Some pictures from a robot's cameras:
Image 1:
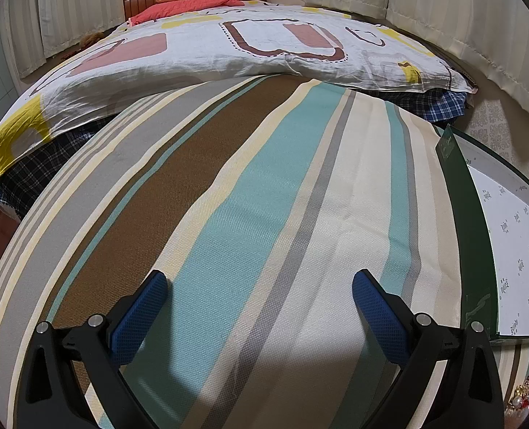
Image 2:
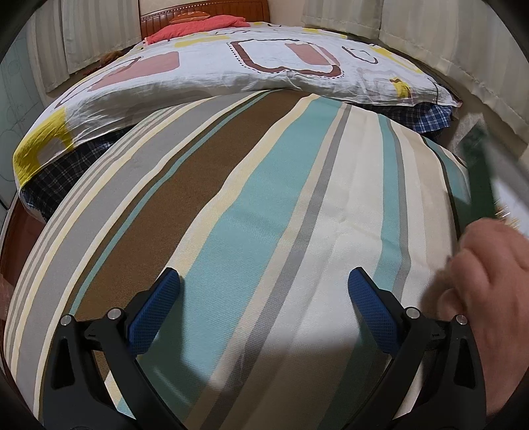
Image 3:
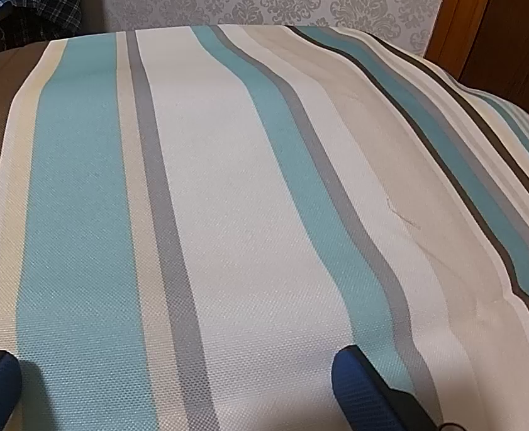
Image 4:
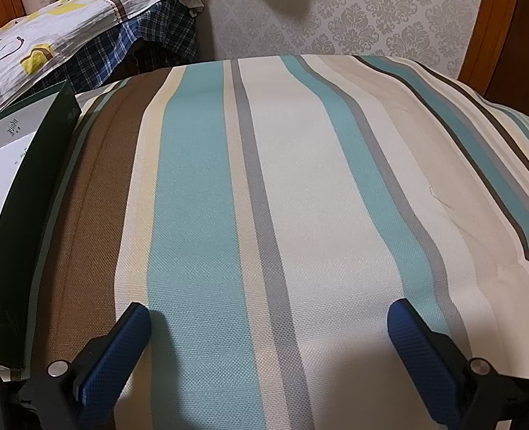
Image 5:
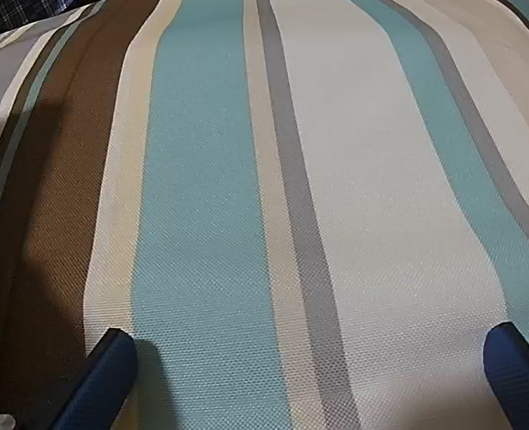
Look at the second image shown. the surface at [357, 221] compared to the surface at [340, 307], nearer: The surface at [340, 307]
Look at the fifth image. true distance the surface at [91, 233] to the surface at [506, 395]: 135 millimetres
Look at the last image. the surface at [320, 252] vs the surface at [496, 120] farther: The surface at [496, 120]
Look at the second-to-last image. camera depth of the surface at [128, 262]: 125 millimetres
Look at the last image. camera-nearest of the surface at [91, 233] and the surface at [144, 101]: The surface at [91, 233]
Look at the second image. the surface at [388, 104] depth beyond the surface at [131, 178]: 261 millimetres
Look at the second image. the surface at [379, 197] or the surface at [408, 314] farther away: The surface at [379, 197]
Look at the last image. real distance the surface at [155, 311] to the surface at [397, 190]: 86 millimetres
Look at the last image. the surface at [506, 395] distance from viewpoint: 86 millimetres
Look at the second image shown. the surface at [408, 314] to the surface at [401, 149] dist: 209 millimetres
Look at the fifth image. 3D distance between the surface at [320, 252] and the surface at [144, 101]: 101 millimetres
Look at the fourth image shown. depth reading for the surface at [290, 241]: 131 millimetres
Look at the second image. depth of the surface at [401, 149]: 197 millimetres
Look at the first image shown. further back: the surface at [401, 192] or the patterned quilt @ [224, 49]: The patterned quilt @ [224, 49]
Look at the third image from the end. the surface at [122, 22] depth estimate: 753 millimetres
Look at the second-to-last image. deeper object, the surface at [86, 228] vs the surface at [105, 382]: The surface at [86, 228]
